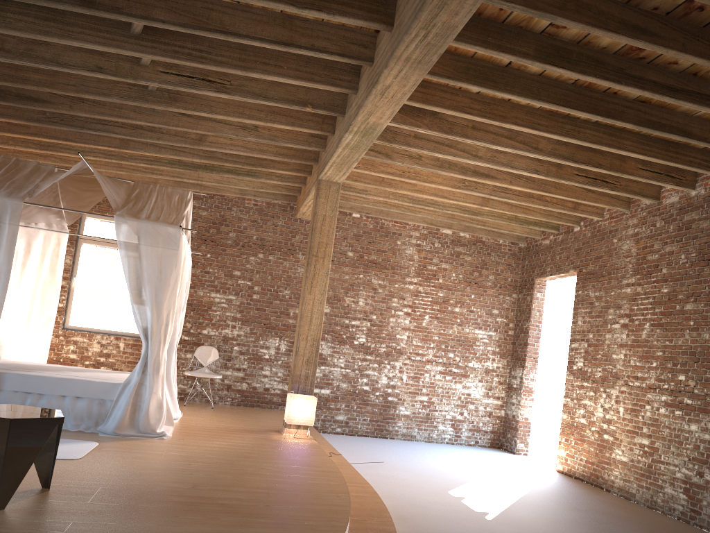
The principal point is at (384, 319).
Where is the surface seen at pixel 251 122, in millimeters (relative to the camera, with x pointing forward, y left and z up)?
(6405, 1413, 2061)

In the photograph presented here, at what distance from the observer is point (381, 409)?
33.9 feet

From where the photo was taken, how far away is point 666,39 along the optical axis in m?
4.21

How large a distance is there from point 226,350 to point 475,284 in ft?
14.5

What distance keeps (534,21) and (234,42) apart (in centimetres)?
249

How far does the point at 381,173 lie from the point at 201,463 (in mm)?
4448

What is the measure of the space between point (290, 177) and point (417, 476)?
4547 mm

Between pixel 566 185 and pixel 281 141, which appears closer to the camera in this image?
pixel 281 141

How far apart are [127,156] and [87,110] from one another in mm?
1765

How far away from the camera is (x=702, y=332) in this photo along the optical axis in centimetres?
667

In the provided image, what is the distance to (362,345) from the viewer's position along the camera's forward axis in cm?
1026

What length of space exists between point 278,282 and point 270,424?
2.76m

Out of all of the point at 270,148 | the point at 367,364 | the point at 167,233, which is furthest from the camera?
the point at 367,364

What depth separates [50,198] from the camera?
7034 mm

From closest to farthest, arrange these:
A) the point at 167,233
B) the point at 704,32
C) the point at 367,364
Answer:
1. the point at 704,32
2. the point at 167,233
3. the point at 367,364

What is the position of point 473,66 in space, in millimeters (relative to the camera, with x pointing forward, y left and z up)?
(5111, -724, 2114)

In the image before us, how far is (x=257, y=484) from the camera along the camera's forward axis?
4575 millimetres

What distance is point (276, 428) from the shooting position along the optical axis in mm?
7718

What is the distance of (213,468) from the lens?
195 inches

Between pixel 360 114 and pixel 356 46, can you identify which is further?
pixel 360 114

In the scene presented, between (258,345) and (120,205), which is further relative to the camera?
(258,345)

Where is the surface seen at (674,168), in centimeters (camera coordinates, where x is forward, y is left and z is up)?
(700, -331, 172)

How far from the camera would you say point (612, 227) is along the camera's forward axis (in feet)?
27.9
